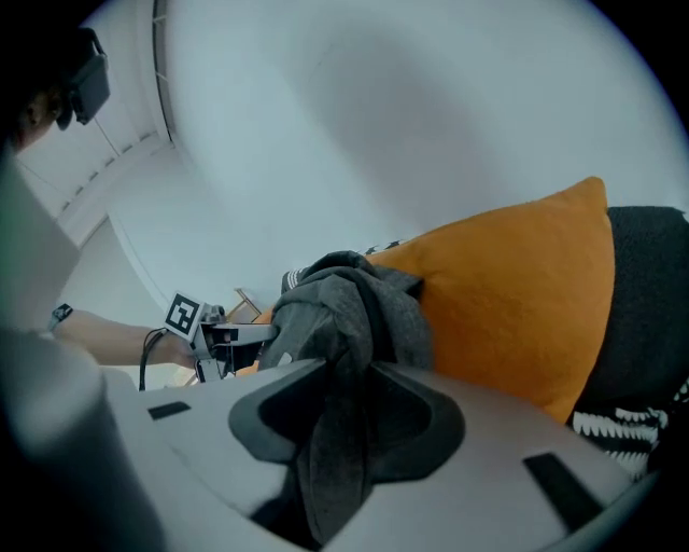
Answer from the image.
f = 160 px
- Quick one: depth of the surface at (195,285)?
Options: 1.15 metres | 2.51 metres | 1.70 metres | 3.70 metres
- 1.15 metres
- Quick one: depth of the surface at (234,275)?
Options: 2.12 metres | 1.34 metres
- 1.34 metres
- From the camera, how far is the surface at (226,272)?
Options: 1.30 metres | 1.94 metres
- 1.30 metres
- Compare the surface at (221,238) with the surface at (252,295): which one is closer to the camera?
Options: the surface at (252,295) | the surface at (221,238)
- the surface at (221,238)
